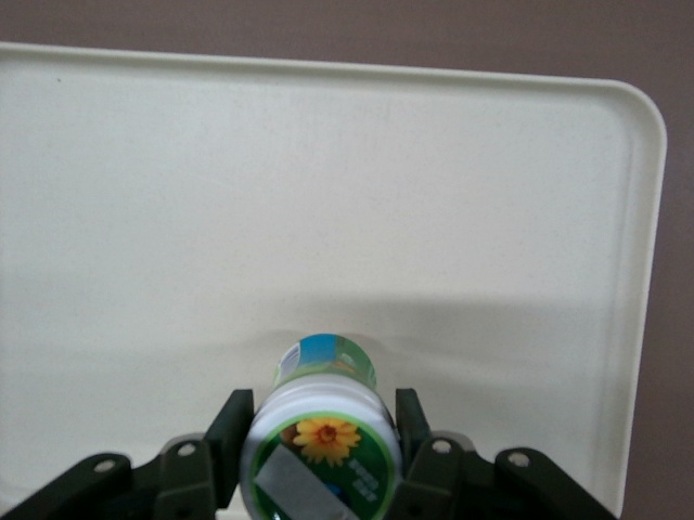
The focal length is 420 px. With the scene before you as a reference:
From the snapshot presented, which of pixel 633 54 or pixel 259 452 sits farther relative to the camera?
pixel 633 54

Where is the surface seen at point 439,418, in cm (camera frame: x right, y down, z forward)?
(5.2, 9.4, 24.8)

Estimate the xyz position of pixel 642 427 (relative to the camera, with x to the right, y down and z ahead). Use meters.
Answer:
(0.175, 0.101, 0.250)

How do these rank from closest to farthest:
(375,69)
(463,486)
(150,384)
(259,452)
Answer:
(463,486) < (259,452) < (375,69) < (150,384)

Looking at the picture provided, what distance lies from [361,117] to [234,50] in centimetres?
8.0

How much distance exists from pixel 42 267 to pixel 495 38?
29.0cm

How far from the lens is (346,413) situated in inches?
5.15

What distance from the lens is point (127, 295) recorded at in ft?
0.798

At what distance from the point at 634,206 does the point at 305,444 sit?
0.729 feet

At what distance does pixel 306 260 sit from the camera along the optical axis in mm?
241

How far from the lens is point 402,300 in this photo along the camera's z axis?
242 millimetres

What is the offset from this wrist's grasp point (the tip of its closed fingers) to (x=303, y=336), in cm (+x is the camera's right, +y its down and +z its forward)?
(-1.9, -0.9, 8.9)

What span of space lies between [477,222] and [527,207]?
0.030 m

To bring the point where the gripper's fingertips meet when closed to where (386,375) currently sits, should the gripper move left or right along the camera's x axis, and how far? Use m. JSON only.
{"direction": "right", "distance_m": 0.030}

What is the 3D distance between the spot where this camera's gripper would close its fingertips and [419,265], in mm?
110

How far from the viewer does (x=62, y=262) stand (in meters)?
0.242

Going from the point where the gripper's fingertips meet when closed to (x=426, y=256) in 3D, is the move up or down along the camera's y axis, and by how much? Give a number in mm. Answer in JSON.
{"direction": "up", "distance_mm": 56}

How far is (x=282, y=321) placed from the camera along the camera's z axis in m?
0.244

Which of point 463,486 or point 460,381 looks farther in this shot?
point 460,381

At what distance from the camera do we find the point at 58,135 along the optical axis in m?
0.236

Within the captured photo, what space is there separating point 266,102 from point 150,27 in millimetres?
77

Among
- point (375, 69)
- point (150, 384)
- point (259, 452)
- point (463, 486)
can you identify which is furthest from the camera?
point (150, 384)

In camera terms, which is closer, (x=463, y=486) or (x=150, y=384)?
(x=463, y=486)

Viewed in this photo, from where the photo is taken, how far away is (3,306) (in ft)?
0.802

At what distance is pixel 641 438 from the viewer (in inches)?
9.86

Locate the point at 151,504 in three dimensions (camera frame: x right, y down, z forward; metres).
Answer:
(-0.038, 0.046, 0.079)

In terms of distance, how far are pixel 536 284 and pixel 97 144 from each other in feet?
0.867
